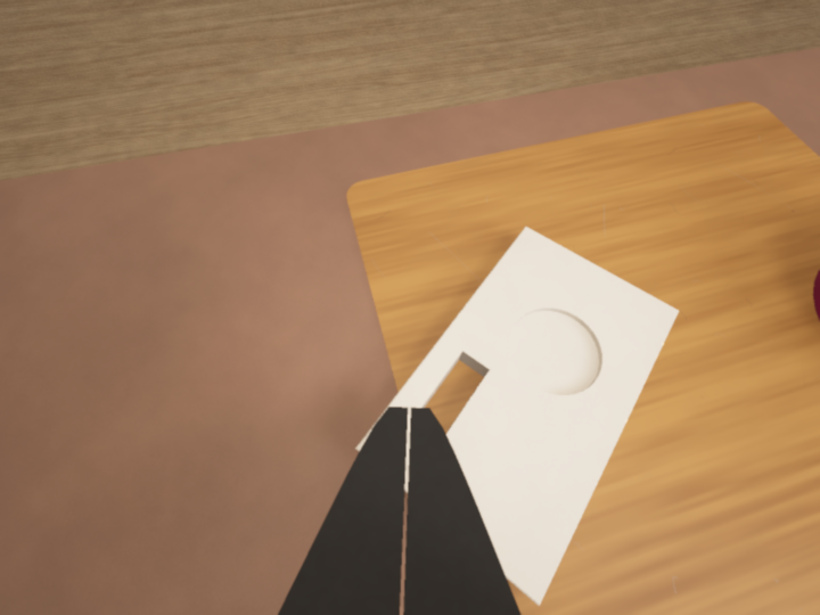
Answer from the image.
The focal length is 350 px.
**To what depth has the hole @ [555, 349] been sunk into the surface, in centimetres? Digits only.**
0.3

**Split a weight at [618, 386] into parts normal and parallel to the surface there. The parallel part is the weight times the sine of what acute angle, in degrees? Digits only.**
0

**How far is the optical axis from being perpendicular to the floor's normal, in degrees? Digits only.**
65

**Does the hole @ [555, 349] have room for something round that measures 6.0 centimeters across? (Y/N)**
N

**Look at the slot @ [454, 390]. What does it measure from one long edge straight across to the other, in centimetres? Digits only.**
1.4

